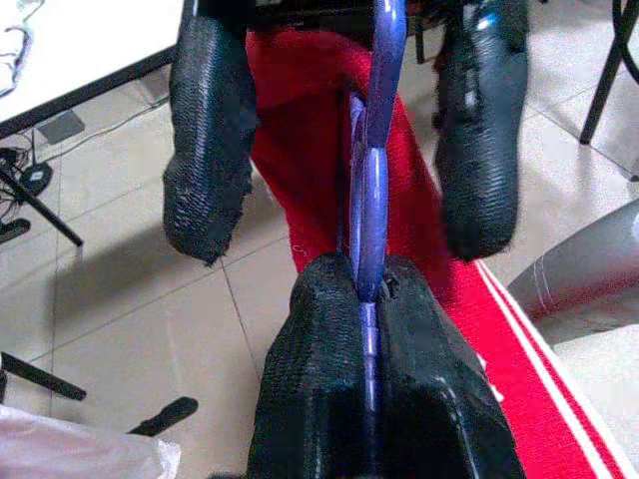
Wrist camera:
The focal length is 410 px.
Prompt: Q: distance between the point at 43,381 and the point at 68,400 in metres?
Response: 0.129 metres

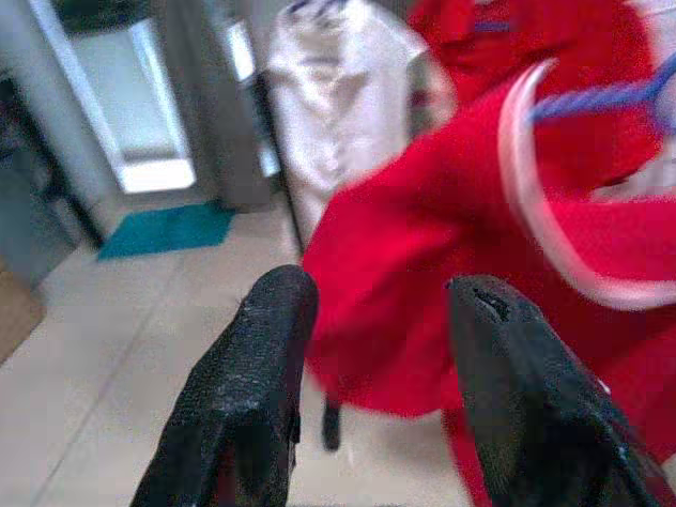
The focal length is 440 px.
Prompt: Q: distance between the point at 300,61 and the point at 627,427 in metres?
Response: 0.684 metres

